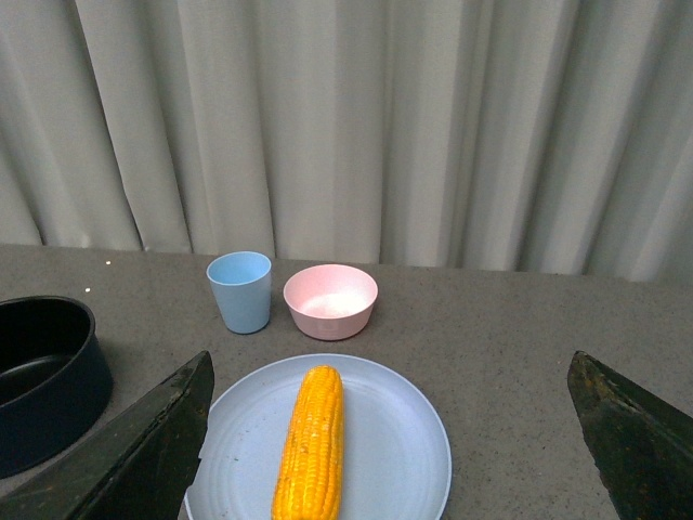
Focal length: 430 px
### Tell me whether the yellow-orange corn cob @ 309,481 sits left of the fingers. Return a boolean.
true

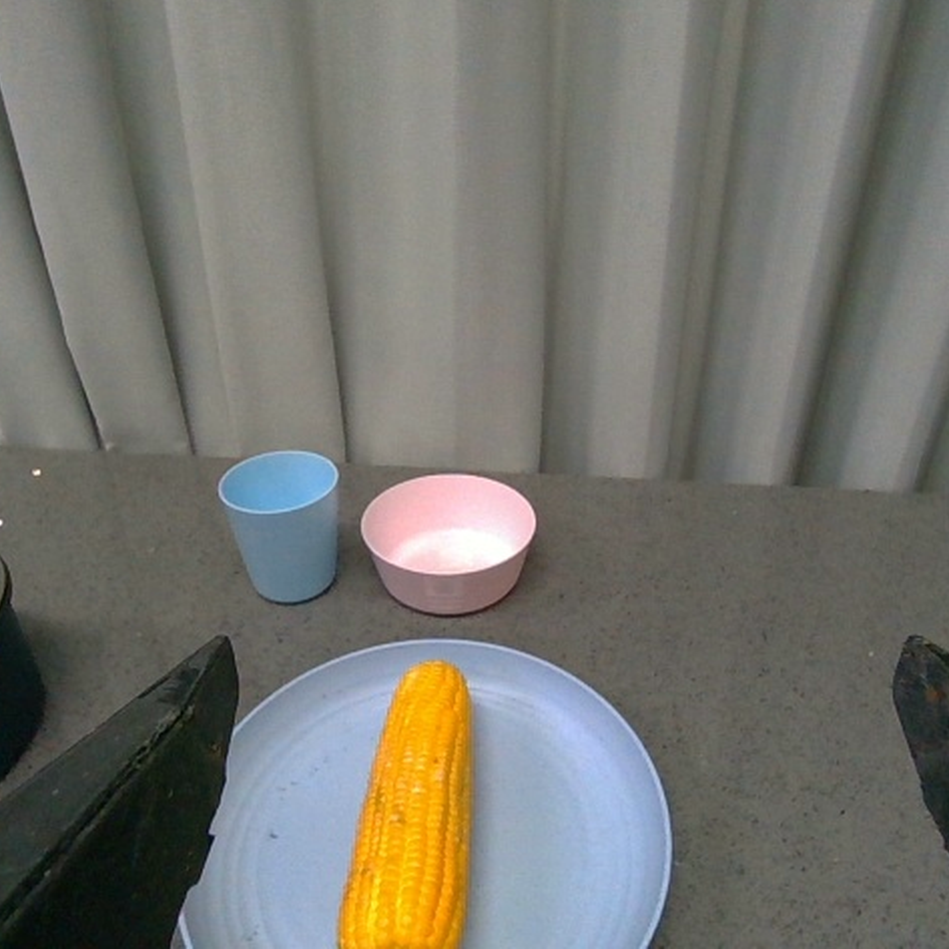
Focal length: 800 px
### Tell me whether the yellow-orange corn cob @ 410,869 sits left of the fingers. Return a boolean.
true

